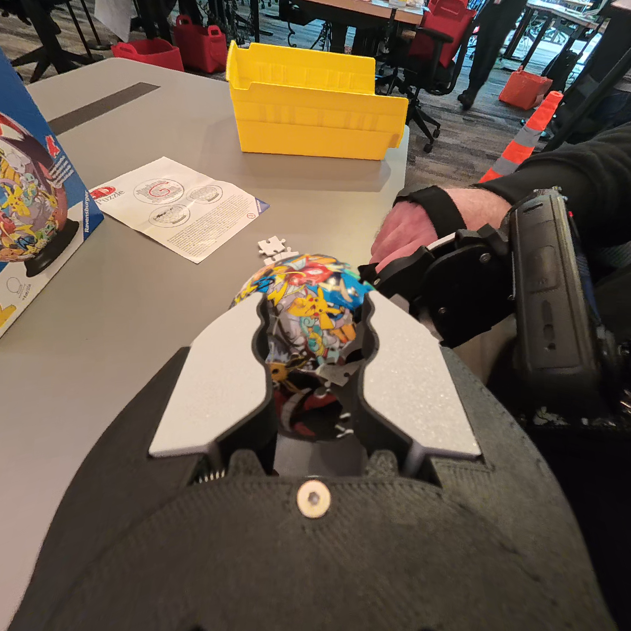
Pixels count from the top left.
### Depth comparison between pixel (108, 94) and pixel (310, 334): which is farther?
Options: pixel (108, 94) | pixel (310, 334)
pixel (108, 94)

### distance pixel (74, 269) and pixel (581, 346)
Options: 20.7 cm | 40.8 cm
40.8 cm

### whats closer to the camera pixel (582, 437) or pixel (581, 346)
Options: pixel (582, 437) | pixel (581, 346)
pixel (581, 346)

